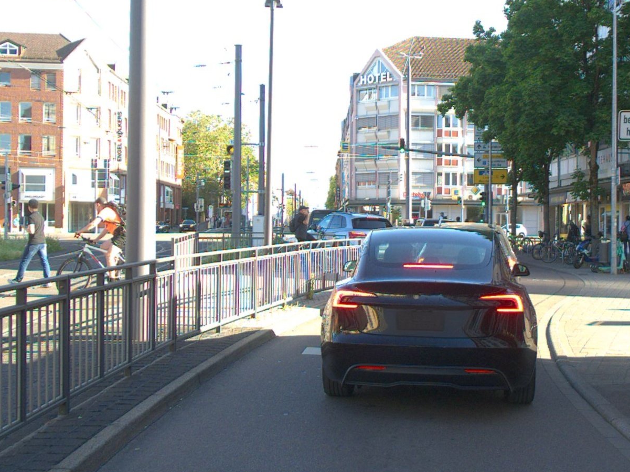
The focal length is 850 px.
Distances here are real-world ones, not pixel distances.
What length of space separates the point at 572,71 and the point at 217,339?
77.0 feet

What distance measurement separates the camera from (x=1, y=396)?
507 cm

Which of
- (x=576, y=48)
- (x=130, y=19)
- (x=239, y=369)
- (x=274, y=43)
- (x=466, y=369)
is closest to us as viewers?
(x=466, y=369)

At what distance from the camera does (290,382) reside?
804 cm

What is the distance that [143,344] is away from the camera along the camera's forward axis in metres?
7.87

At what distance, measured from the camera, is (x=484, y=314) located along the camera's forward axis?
648 centimetres

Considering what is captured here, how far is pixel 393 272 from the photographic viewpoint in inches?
266

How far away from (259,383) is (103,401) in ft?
5.95

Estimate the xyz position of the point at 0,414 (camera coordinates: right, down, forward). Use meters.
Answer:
(-1.80, 0.98, 5.03)

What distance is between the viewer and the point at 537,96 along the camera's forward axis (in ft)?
88.4

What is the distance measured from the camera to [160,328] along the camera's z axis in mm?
8343

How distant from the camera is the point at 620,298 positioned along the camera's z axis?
1642cm

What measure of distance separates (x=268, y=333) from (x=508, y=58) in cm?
2303

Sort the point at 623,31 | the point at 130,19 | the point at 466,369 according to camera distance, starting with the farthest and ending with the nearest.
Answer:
1. the point at 623,31
2. the point at 130,19
3. the point at 466,369

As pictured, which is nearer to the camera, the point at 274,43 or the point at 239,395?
the point at 239,395

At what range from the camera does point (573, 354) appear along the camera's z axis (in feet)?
31.2

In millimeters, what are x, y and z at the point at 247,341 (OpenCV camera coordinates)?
(-768, 1148, 9791)

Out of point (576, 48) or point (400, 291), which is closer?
point (400, 291)

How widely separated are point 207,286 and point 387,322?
3.82 meters

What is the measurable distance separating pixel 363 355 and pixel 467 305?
34.9 inches

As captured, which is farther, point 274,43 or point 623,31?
point 623,31

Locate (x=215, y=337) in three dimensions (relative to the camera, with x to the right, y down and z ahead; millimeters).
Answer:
(-1159, 1133, 10081)

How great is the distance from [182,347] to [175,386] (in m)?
2.15
